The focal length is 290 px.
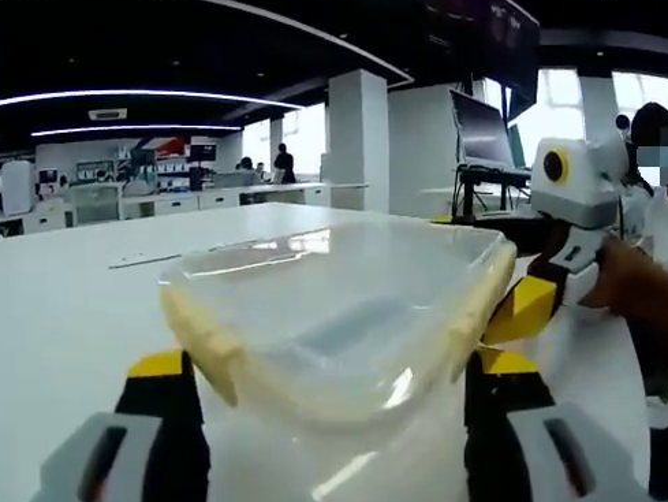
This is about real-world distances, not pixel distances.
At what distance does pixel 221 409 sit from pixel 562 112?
497.2cm

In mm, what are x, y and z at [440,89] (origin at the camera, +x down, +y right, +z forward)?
(-2723, 1863, 4154)

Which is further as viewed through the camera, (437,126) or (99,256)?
(437,126)

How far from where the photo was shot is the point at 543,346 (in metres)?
0.169

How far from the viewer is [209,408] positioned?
134 millimetres

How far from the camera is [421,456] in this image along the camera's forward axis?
105mm

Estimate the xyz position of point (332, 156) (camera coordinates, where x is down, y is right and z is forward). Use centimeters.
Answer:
(-152.5, -2.1, 450.8)

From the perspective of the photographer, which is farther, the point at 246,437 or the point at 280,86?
the point at 280,86

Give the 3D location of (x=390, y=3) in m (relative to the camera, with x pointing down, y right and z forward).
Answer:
(-2.675, 0.635, 2.247)

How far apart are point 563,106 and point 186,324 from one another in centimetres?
499.6

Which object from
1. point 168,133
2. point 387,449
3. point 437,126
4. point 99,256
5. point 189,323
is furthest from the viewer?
point 168,133

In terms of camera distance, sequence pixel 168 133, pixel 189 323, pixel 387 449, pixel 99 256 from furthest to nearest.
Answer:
pixel 168 133
pixel 99 256
pixel 387 449
pixel 189 323

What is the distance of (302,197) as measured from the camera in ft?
9.859

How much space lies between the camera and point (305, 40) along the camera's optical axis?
3048 mm

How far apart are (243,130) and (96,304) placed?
619.8cm

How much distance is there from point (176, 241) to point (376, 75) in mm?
4704

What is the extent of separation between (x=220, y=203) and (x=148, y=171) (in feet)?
12.061

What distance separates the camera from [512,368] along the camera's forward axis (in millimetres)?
78

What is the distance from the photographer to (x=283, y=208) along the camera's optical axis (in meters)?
1.036

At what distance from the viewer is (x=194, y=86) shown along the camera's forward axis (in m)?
4.007

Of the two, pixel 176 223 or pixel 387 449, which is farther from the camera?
pixel 176 223

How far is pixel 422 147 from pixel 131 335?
5116mm

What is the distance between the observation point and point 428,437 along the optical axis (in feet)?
0.381
